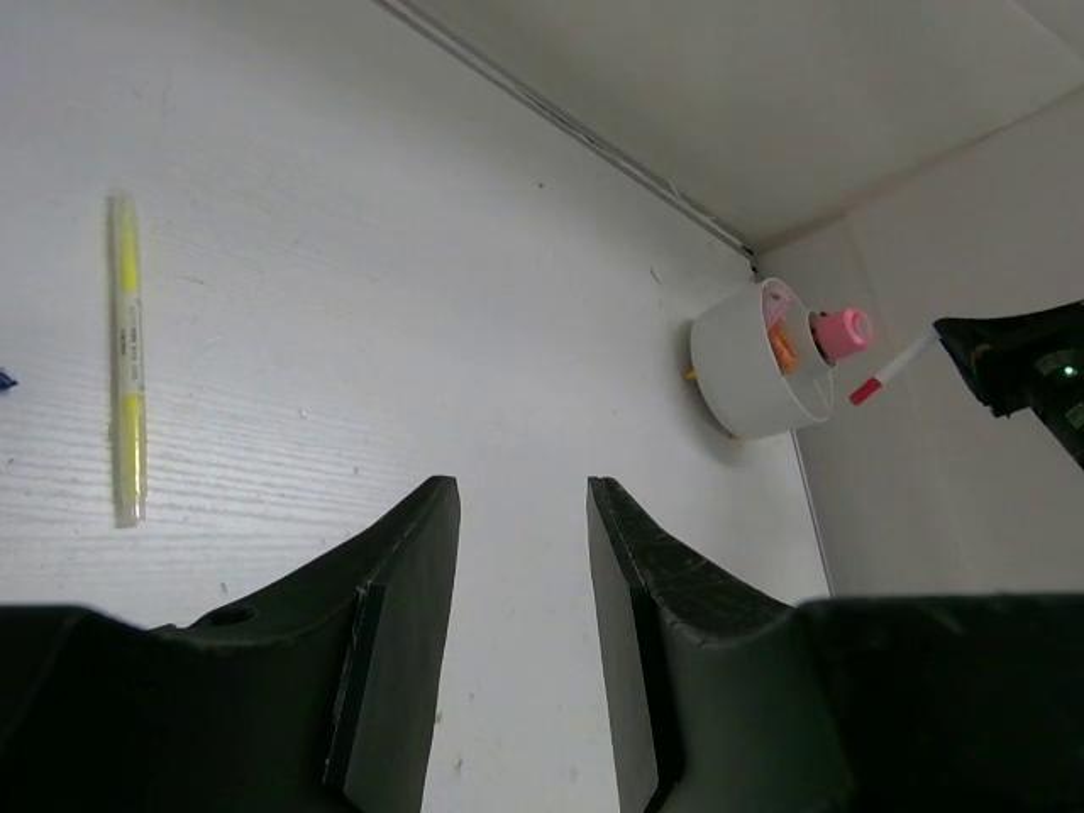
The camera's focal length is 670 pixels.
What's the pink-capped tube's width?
5.4 centimetres
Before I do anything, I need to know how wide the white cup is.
10.9 centimetres
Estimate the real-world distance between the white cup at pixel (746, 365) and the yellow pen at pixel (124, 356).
48.7 centimetres
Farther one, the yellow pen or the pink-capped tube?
the pink-capped tube
